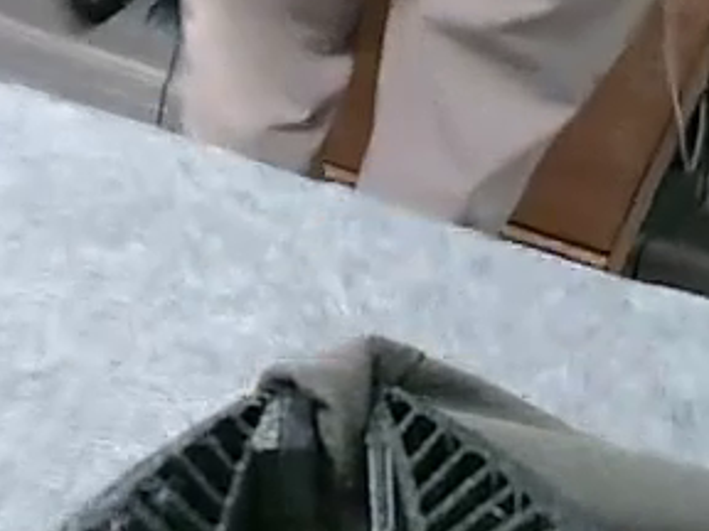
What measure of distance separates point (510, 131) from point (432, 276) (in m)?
0.324

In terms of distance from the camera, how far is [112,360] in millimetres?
431

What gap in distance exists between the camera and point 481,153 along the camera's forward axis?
79.4 cm

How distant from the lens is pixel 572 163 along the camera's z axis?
1015mm

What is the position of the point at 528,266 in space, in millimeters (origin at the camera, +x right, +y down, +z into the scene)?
(77, 1, 494)

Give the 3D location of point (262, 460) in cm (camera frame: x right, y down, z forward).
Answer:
(-1.0, 2.1, 12.0)

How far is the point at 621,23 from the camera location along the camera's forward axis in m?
0.724

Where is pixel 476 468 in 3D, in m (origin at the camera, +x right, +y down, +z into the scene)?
(0.013, 0.021, 0.116)

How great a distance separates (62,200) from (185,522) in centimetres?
41.1

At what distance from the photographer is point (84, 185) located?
506 millimetres

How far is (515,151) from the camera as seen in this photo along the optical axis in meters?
0.795

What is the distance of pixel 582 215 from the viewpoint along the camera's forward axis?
3.446ft

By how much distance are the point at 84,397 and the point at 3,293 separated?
2.60 inches

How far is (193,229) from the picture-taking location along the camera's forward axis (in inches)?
19.33

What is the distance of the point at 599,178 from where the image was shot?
1.019 meters

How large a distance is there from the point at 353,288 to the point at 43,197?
145 millimetres

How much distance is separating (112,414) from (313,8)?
1.610ft
